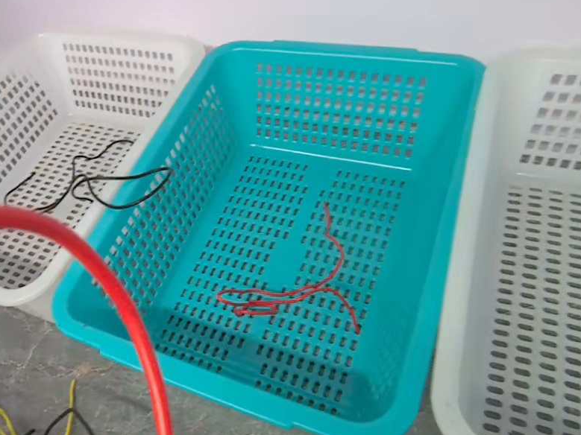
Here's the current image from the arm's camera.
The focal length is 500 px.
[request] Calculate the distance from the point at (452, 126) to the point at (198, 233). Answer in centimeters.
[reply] 25.0 centimeters
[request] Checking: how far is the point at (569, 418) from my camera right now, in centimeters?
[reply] 39.5 centimeters
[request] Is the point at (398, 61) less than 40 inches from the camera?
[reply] yes
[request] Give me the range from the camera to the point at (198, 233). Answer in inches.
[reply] 20.4 inches
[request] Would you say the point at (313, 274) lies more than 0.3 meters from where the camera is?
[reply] yes
